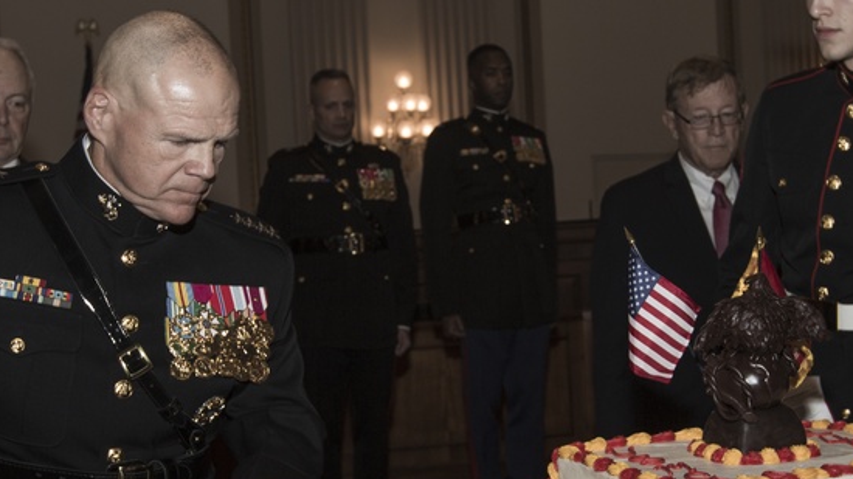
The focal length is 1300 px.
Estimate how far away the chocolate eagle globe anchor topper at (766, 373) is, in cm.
161.2
